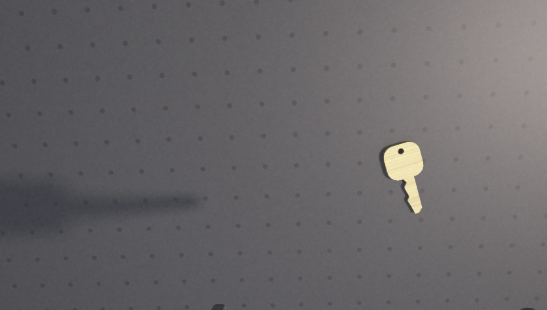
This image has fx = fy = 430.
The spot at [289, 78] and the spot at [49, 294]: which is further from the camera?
The spot at [49, 294].
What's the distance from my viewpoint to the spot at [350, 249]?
The depth is 11.7 in.
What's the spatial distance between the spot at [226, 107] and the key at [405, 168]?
~4.8 in
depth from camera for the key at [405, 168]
Maybe 11.0 in.
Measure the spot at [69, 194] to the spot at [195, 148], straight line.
Straight line: 3.7 in.
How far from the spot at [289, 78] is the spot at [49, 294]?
Best guess: 9.2 in.
